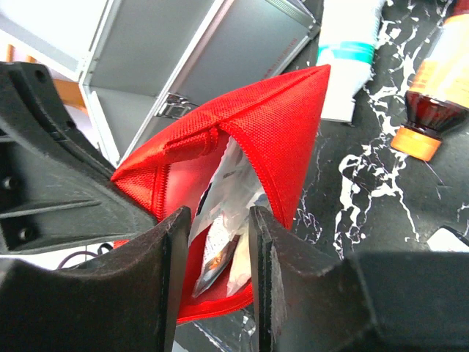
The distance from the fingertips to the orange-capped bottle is 16 centimetres.
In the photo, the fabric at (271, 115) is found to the right of the gripper.
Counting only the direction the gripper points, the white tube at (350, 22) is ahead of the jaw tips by 15 centimetres.
